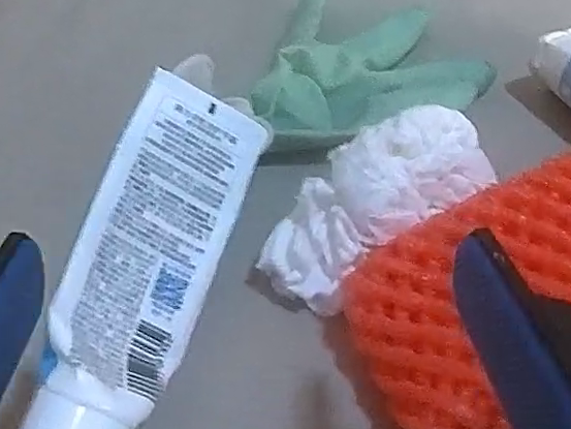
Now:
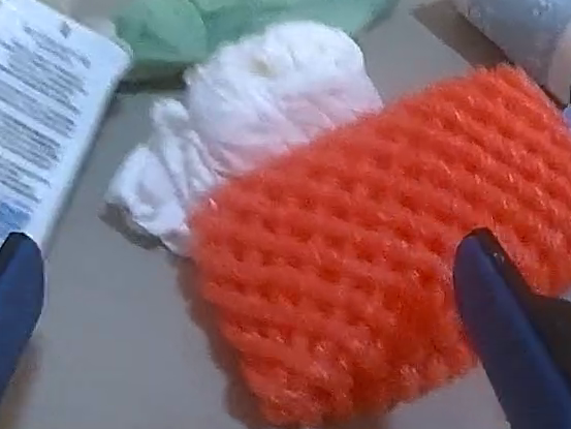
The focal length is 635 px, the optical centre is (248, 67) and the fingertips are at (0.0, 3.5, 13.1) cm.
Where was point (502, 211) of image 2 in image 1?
out of view
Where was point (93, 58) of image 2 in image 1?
[238, 135]
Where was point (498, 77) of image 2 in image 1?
out of view
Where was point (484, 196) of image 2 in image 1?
out of view
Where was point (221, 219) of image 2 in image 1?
[372, 283]
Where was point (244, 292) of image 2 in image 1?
[395, 345]
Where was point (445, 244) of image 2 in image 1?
[565, 299]
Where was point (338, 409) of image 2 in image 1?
out of view
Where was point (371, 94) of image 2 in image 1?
[487, 168]
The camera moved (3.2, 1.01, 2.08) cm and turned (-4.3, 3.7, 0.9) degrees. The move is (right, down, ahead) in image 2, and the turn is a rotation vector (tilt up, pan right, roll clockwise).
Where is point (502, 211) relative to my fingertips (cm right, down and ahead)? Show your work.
Match in image 1: out of view, so can't triangulate
Depth ≈ 13.8 cm
Right of the camera ≈ 6.0 cm
Down from the camera ≈ 3.4 cm
From the fingertips = (right, down, depth) − fingertips = (6.0, 3.4, 13.8) − (0.0, 3.5, 13.1) = (6.0, -0.1, 0.7) cm
Would the fingertips close on that exact spot? no
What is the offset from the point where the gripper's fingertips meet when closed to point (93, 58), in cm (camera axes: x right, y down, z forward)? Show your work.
Match in image 1: (238, 135)
Lens distortion: small
Corrected for the turn = (238, 135) rotated by (4.3, -3.7, -0.9) degrees = (198, 88)
Disparity in x = 198 − 93 = 105 px
Pixels from centre = 198 − 248 = -50 px
Depth = (focal length × move right − pixels from centre × move ahead) ÷ disparity = (635 × 3.2 − (-50) × 2.08) ÷ 105 = (2032 − (-104)) ÷ 105 = 2136 ÷ 105 = 20.3 cm
Right of the camera = (x − centre x) × depth ÷ focal length = (93 − 248) × 20.3 ÷ 635 = -5.0 cm
Down from the camera = (y − centre y) × depth ÷ focal length = (58 − 67) × 20.3 ÷ 635 = -0.3 cm
From the fingertips = (right, down, depth) − fingertips = (-5.0, -0.3, 20.3) − (0.0, 3.5, 13.1) = (-5.0, -3.8, 7.2) cm
Would the fingertips close on that exact spot? no
